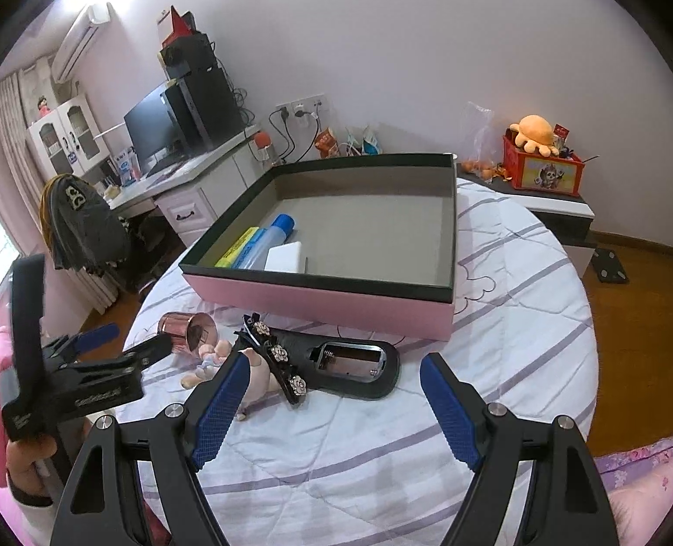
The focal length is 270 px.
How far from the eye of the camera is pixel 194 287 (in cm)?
28.9

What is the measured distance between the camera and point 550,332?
166 millimetres

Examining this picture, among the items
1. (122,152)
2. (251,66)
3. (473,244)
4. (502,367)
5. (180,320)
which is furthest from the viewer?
(122,152)

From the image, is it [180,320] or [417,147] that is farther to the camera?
[417,147]

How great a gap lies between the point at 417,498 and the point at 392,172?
361 mm

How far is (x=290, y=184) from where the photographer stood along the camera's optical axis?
413 mm

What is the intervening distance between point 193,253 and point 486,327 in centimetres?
31.5

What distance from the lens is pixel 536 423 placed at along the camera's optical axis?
59 mm

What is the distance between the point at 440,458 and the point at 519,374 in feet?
0.279

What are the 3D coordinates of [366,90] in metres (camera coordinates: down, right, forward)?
(-0.782, 0.128, 0.950)

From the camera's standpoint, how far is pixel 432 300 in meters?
0.169

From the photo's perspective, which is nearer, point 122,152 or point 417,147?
point 417,147

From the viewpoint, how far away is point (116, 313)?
5.214 ft

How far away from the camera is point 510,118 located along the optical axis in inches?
32.19

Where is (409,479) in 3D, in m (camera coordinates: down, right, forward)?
(0.128, 0.046, 0.126)

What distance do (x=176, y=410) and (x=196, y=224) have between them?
43.76 inches

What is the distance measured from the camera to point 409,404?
0.166 meters

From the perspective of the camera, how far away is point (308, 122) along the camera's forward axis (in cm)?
110.5

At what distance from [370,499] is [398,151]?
124.0cm

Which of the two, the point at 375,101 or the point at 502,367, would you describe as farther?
the point at 375,101

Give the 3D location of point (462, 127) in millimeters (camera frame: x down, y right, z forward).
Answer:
(-630, 535, 937)

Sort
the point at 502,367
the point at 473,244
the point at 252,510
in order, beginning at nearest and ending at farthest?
the point at 252,510 < the point at 502,367 < the point at 473,244

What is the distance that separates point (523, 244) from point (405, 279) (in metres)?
0.144
